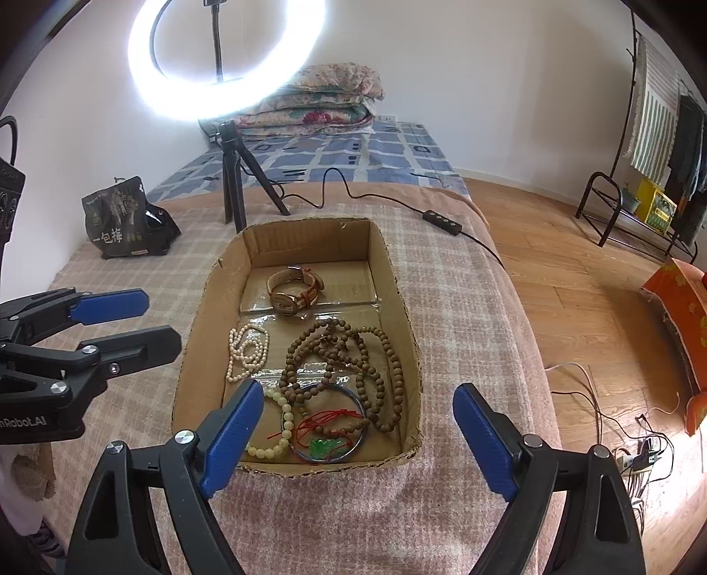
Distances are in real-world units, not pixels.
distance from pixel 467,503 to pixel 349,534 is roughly 0.09 metres
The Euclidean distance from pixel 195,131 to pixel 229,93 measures 0.96 metres.
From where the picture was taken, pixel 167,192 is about 0.64 metres away.
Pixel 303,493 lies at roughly 0.17 metres from the camera.
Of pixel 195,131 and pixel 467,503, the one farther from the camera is pixel 195,131.
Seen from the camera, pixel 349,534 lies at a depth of 0.15 metres.
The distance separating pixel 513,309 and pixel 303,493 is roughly 0.31 metres.
